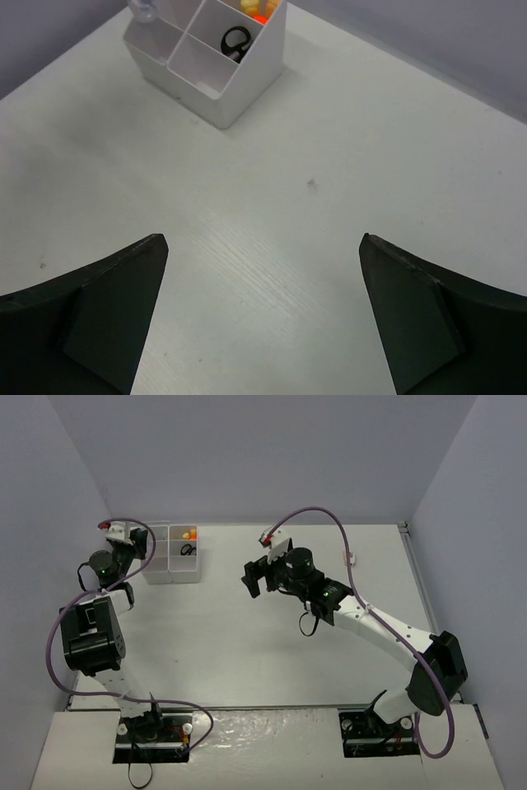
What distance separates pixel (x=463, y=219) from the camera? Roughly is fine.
around 39 centimetres

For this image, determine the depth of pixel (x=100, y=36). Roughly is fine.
around 56 centimetres

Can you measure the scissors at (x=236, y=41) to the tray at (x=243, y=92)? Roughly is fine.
around 7 centimetres

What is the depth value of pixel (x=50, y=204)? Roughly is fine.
around 44 centimetres

